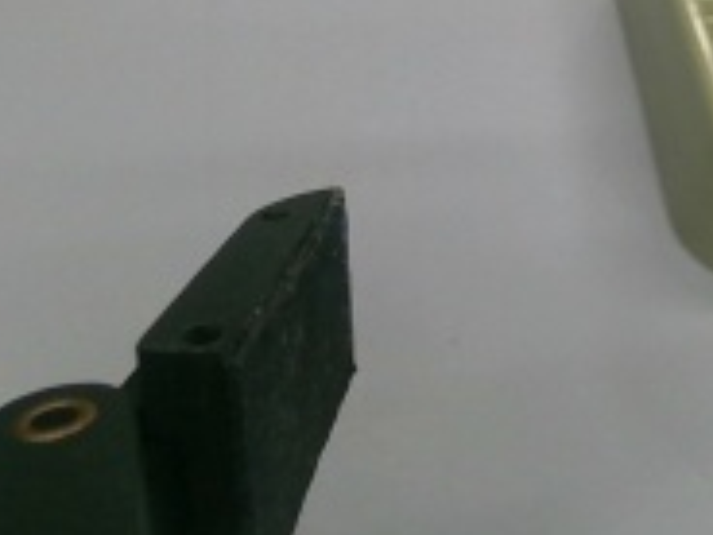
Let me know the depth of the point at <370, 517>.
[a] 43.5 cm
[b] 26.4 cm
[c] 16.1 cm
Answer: c
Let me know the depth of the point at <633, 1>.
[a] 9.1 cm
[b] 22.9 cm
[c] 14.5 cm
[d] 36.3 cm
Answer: b
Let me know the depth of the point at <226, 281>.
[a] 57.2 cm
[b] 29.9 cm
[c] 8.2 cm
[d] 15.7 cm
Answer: c
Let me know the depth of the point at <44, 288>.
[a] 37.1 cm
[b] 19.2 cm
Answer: b
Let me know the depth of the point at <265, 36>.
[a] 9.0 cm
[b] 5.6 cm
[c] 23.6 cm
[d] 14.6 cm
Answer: c
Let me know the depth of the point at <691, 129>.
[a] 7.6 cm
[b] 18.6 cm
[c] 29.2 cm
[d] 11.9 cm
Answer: b
